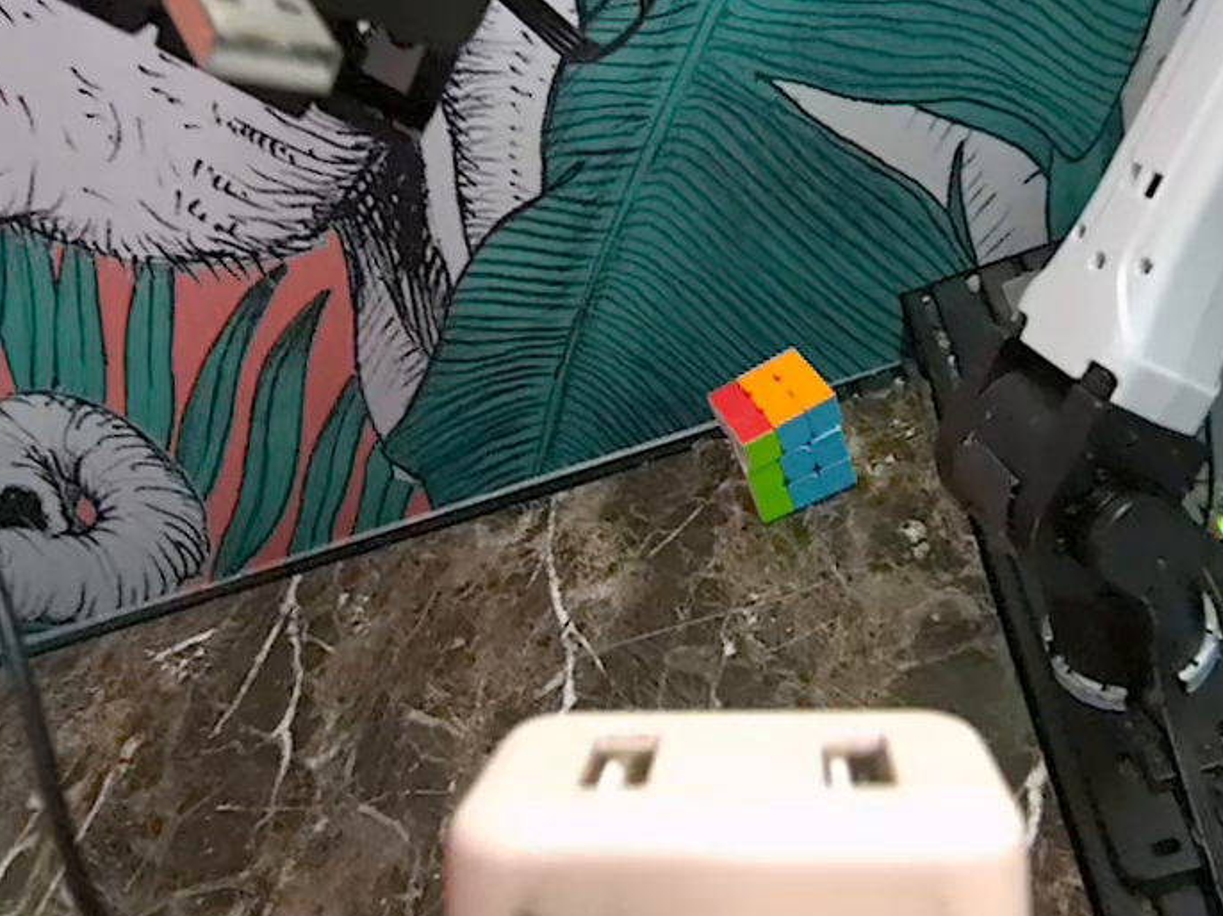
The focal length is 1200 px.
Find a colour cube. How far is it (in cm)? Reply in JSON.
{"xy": [776, 408], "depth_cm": 63.6}
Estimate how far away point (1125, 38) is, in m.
0.693
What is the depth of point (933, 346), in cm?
72.8
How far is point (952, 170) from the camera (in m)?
0.727
